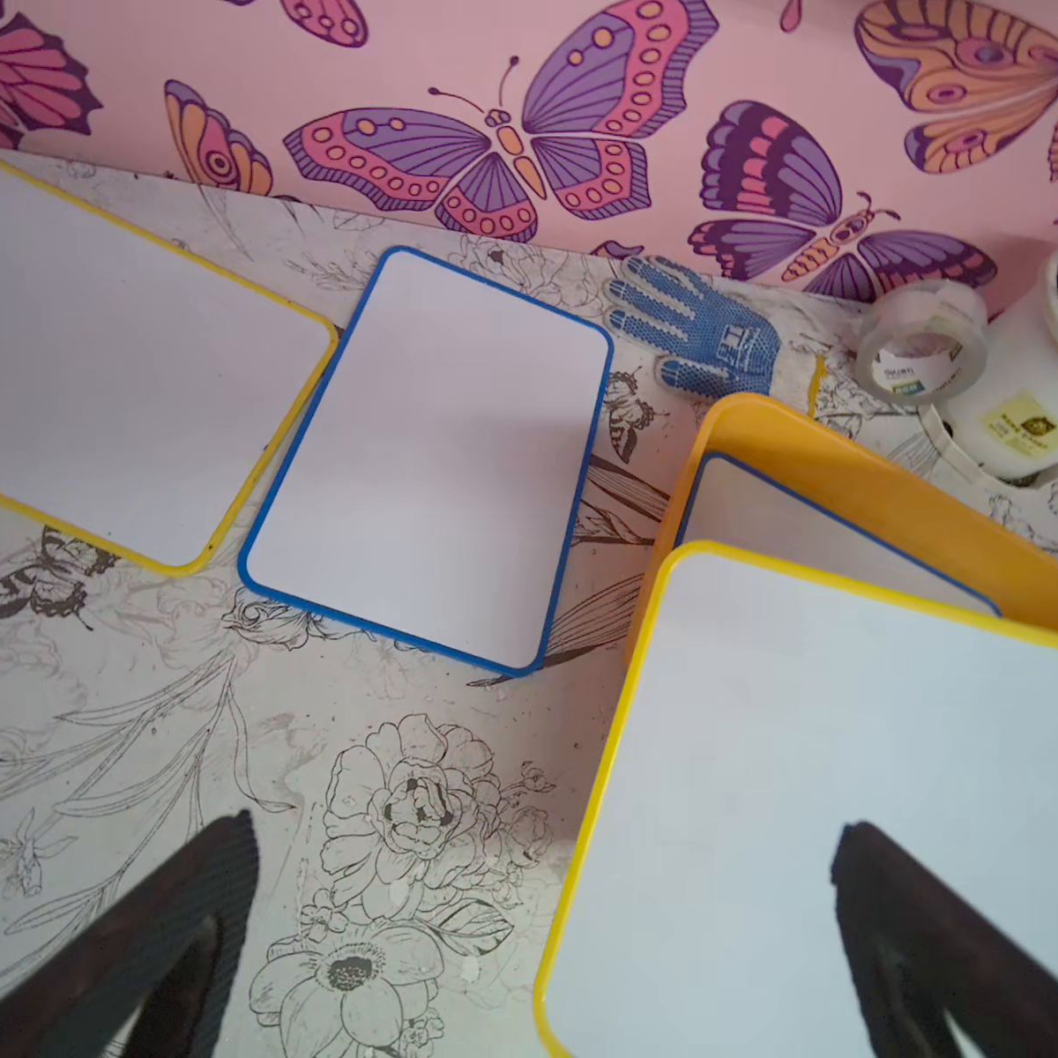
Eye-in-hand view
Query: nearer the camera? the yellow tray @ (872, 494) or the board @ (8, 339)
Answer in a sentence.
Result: It looks like the board is nearer.
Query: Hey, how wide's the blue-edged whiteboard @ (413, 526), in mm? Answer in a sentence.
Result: I'd put it at 206 mm.
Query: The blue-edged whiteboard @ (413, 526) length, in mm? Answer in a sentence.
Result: It measures roughly 295 mm.
